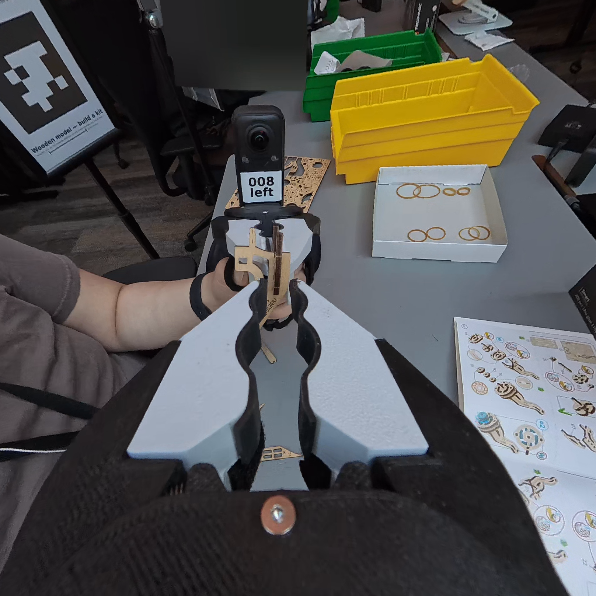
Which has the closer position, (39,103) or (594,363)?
(594,363)

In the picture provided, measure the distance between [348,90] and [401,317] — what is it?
0.498m

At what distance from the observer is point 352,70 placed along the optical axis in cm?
65.5

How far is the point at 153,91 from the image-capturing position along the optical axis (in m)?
1.144

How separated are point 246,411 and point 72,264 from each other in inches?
15.39

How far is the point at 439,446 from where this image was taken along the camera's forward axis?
6.5 cm

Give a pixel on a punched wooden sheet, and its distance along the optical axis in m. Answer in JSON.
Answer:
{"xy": [303, 180], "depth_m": 0.598}

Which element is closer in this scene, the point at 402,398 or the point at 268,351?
the point at 402,398

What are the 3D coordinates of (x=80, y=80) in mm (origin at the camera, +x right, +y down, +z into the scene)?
(-479, -470, 643)

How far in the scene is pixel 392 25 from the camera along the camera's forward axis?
111.0 centimetres

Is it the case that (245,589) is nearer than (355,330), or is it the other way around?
(245,589)

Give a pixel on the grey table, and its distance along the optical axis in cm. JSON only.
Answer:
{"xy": [370, 299], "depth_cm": 41.8}

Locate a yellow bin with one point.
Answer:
(427,119)

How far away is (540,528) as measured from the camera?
251 mm

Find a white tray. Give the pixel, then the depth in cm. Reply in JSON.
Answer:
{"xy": [439, 253], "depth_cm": 43.2}

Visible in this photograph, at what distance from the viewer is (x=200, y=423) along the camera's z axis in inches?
2.65

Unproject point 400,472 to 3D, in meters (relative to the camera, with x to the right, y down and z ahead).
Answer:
(0.021, 0.036, 0.060)

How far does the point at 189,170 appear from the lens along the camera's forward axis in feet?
3.710

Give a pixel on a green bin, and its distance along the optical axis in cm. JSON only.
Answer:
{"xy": [370, 58], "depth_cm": 67.9}

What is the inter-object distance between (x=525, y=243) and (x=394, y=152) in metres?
0.245

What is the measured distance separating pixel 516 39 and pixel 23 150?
3.622 metres

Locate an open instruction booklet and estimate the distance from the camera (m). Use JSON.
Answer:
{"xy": [561, 433], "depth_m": 0.283}

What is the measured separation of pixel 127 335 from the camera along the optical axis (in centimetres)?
38.8
